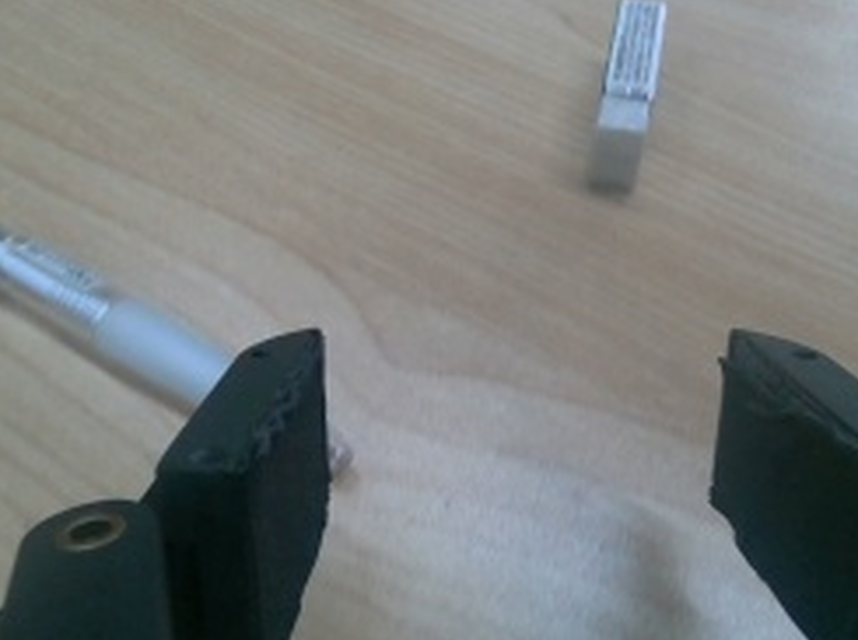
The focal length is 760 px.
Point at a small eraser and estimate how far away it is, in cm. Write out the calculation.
Location: (632, 78)
Opposite edges: (611, 191), (644, 1)
Span in the image = √((644 − 611)² + (191 − 1)²) = 193 px
Real span ≈ 4.5 cm
Depth = focal length × real span ÷ span in the image = 760 × 4.5 ÷ 193 = 17.7 cm
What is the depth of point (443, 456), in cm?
13.7
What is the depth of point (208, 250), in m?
0.163
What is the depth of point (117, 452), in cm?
13.9
